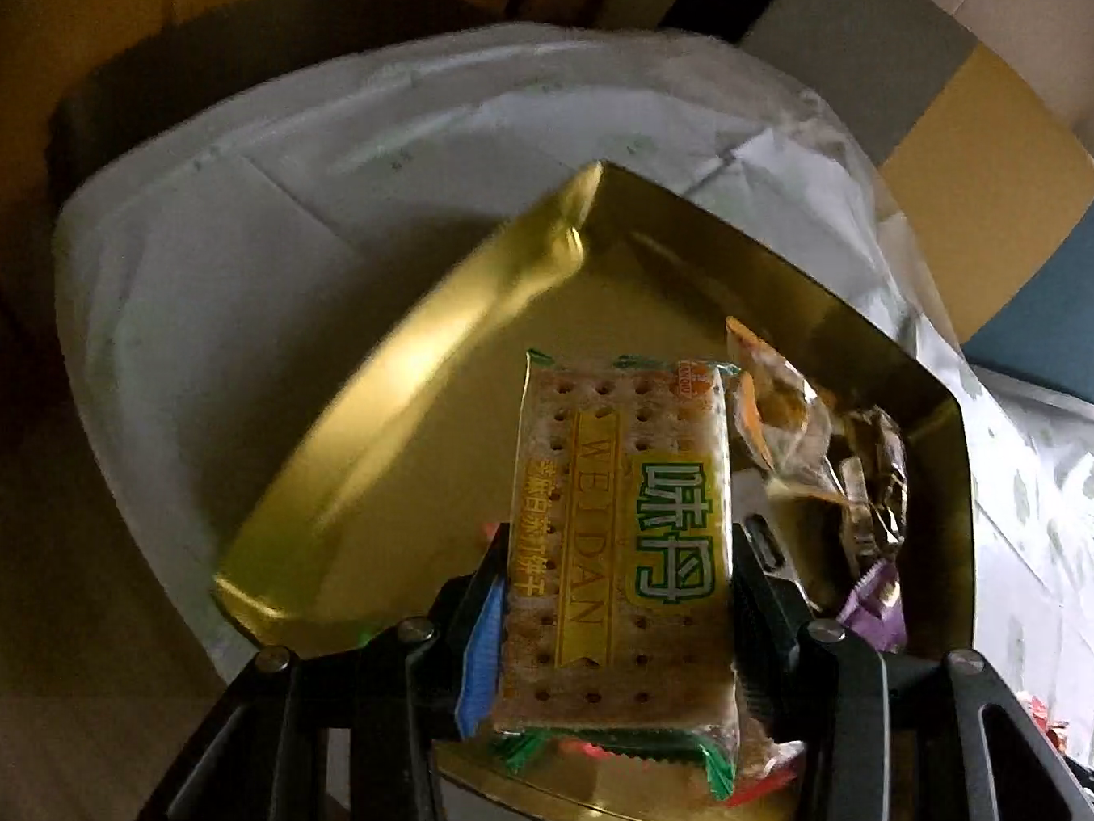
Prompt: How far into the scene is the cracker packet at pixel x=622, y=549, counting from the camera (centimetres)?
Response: approximately 9.8 cm

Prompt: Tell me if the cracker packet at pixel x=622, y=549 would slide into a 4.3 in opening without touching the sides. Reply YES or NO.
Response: YES

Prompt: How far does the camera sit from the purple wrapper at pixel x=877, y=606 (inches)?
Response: approximately 7.2 in

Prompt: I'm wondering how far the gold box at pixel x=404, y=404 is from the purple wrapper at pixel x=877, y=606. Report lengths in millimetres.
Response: approximately 218 mm

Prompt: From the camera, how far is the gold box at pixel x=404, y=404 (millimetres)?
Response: approximately 191 mm

